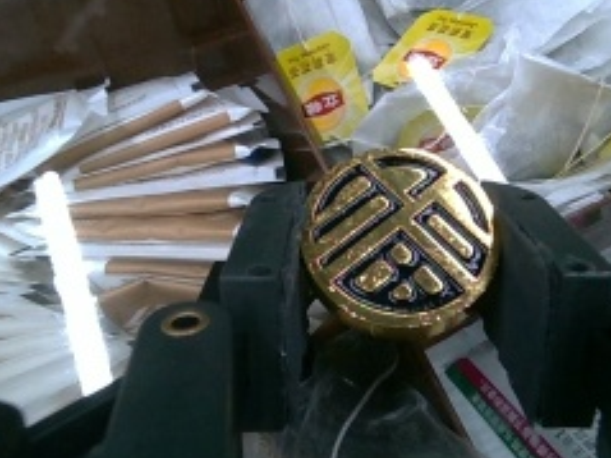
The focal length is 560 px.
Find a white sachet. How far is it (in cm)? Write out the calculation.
Location: (305, 3)
Opposite edges: (268, 45), (355, 1)
Size in the image = √((355 − 268)² + (45 − 1)²) = 97 px
Real size ≈ 3.1 cm
Distance = focal length × real size ÷ size in the image = 560 × 3.1 ÷ 97 = 17.9 cm
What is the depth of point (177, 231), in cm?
13.0
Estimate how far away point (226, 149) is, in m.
0.15
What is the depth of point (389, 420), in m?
0.10
